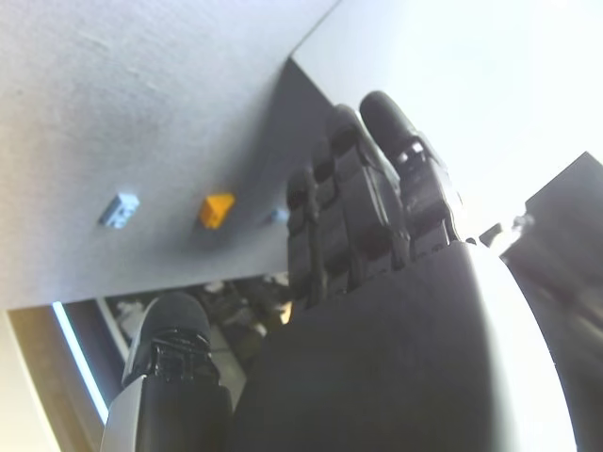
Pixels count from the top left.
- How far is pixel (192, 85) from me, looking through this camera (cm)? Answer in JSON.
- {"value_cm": 21.8}
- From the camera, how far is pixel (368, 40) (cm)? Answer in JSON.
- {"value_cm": 22.0}
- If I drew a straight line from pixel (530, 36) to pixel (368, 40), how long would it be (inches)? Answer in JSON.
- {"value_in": 4.0}
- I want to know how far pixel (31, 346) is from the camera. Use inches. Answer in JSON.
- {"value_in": 18.5}
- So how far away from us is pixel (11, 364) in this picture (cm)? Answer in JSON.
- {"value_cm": 43.6}
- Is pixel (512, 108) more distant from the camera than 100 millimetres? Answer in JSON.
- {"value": true}
